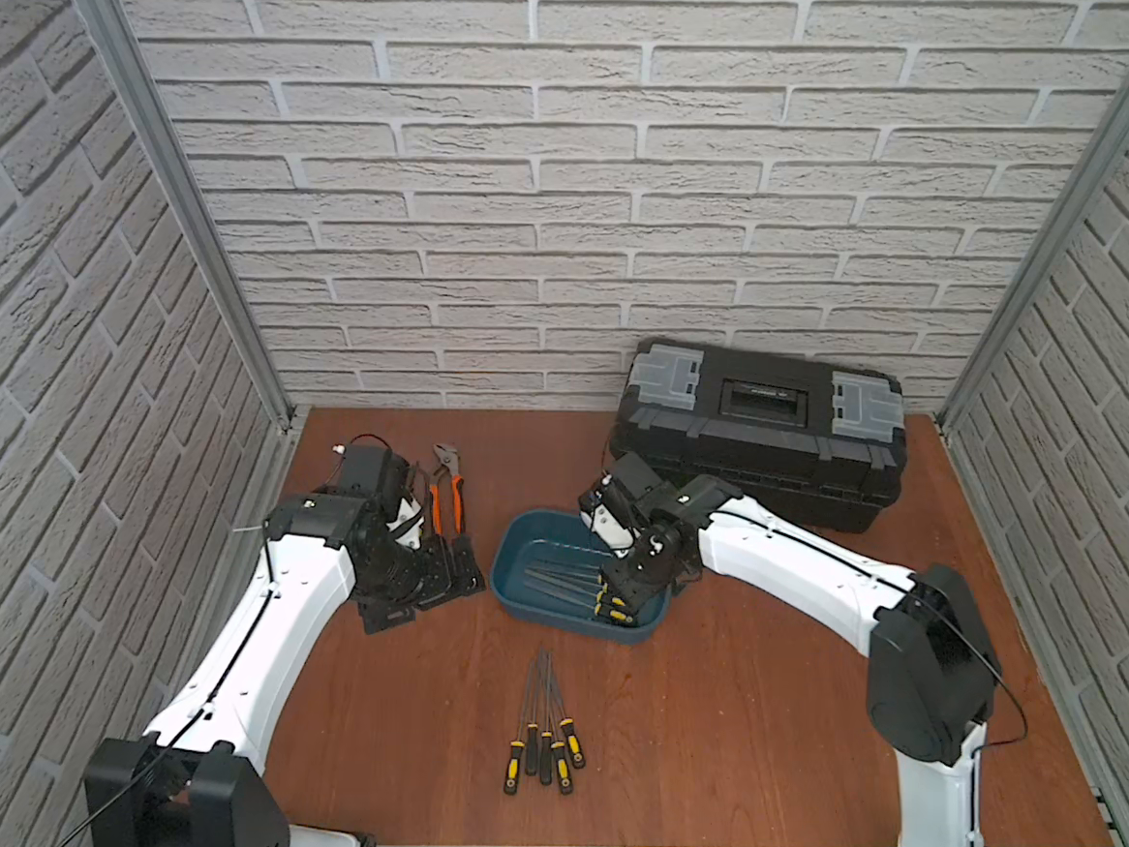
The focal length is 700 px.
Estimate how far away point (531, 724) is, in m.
0.874
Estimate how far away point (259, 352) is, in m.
1.145
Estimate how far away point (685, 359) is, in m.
1.061
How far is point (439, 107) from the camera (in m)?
0.872
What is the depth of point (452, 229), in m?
1.004
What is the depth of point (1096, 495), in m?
0.922
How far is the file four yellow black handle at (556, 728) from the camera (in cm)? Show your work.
Actual span ≈ 16.2 cm
Edge pixels: (546, 663), (567, 793)
Span in the image = √((567 − 546)² + (793 − 663)²) = 132 px
Depth = focal length × actual span ÷ span in the image = 700 × 16.2 ÷ 132 = 85.9 cm
